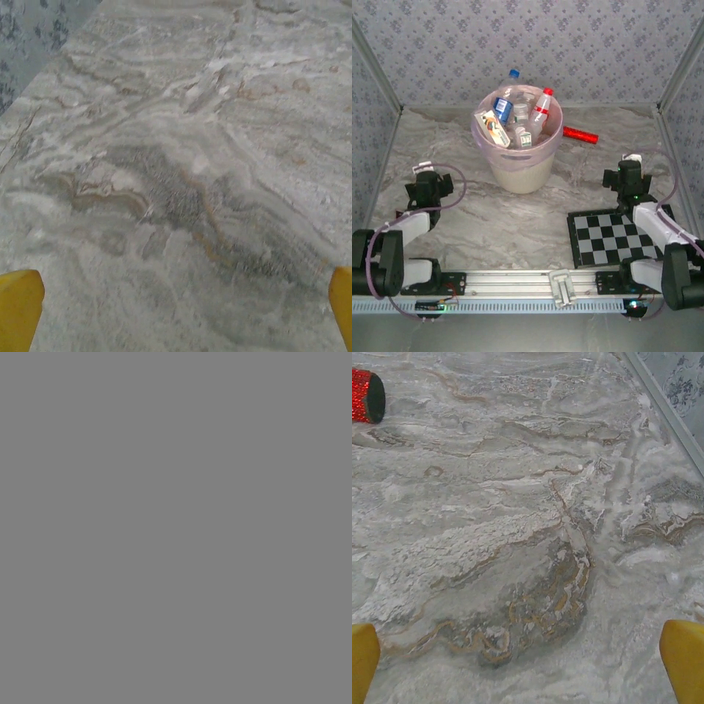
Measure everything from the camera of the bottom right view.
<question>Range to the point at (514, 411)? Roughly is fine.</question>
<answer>27 centimetres or so.</answer>
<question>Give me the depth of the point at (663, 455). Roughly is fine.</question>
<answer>27 centimetres from the camera.</answer>
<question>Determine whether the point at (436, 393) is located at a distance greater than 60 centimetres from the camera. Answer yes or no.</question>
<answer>no</answer>
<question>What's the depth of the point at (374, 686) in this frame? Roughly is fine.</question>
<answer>16 centimetres or so.</answer>
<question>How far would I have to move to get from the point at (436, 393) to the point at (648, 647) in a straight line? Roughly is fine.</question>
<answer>Close to 28 centimetres.</answer>
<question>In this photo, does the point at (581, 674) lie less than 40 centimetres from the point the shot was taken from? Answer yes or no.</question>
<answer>yes</answer>
